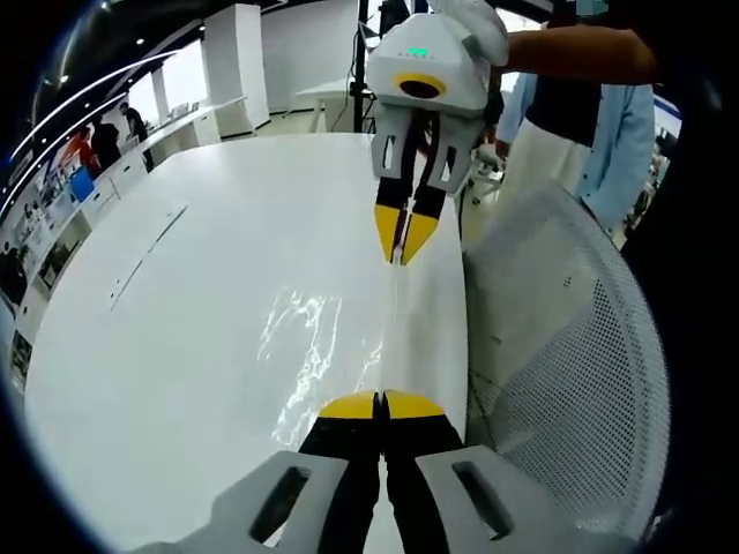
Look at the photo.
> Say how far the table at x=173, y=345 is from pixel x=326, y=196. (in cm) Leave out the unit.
35.0
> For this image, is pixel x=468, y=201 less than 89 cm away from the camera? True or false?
False.
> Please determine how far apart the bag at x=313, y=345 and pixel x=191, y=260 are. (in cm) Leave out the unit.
26.8
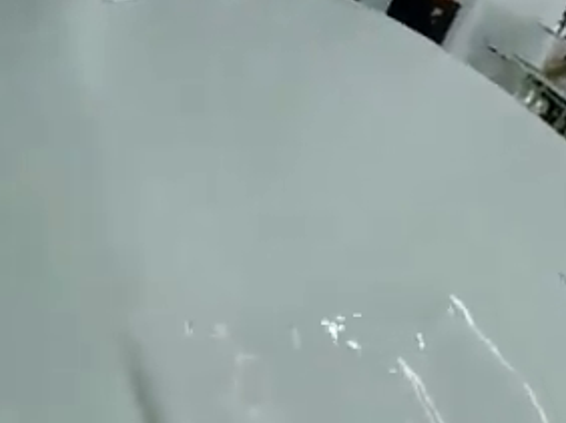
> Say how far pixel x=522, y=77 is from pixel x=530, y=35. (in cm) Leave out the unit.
55.8
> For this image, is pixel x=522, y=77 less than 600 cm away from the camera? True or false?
True.
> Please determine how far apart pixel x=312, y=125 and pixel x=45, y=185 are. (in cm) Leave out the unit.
25.5
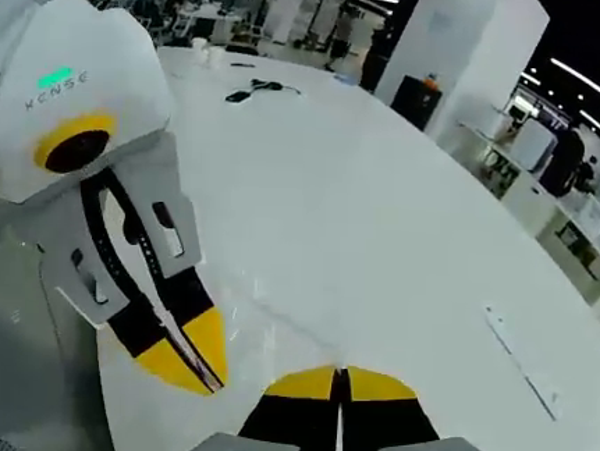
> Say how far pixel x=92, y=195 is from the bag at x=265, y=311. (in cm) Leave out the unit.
26.4
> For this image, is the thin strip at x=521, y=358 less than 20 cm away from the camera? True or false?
False.
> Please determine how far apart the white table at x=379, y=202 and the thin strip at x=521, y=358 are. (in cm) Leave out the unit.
44.0
